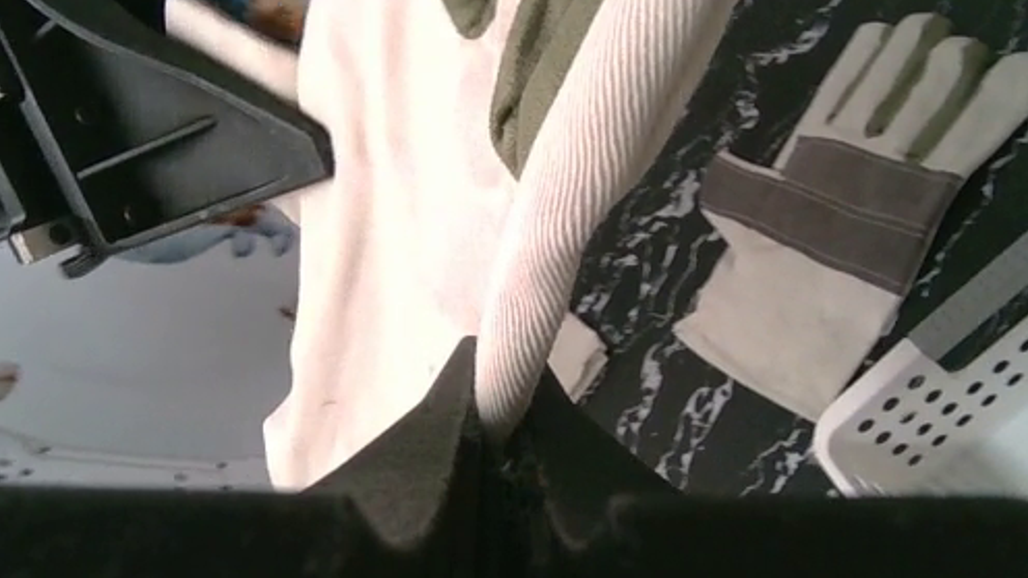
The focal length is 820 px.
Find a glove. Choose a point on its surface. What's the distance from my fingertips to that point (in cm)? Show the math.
Where the fingertips would meet: pixel (501, 354), depth ≈ 14.9 cm
Glove: pixel (830, 228), depth ≈ 50.1 cm
Ahead = object depth - fingertip depth = 50.1 - 14.9 = 35.2 cm
Right of the fingertips ≈ 19.7 cm
Down from the fingertips ≈ -3.1 cm
Total distance = √(ahead² + right² + down²) = √(35.2² + 19.7² + (-3.1)²) = 40.5 cm
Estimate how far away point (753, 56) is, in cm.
63.5
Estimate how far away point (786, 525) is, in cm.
3.2
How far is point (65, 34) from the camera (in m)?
0.22
